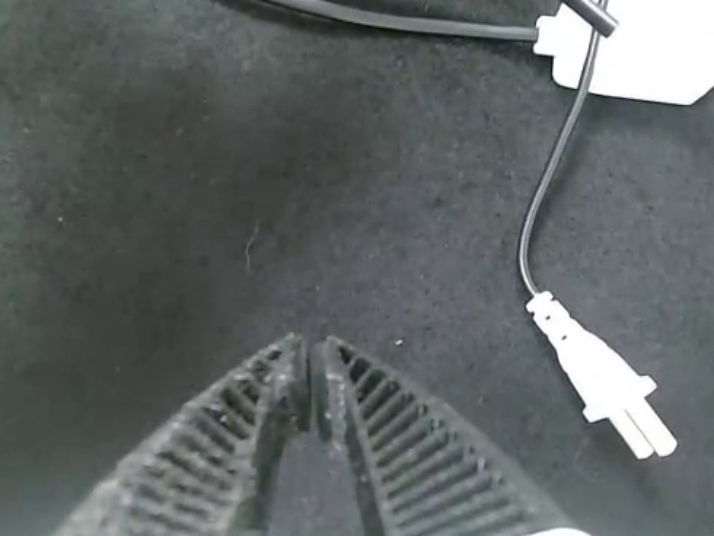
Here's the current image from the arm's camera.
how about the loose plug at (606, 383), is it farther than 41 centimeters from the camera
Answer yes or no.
no
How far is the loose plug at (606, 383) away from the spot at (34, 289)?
16.1 centimeters
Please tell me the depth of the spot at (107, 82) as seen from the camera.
20.2 centimeters
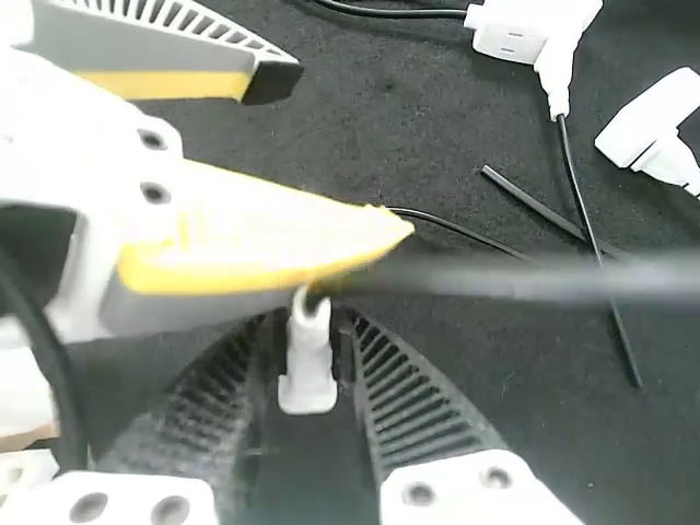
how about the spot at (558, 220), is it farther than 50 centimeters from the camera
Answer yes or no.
no
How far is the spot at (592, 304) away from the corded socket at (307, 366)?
15.7 centimeters
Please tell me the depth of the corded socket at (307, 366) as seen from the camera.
12.3 centimeters
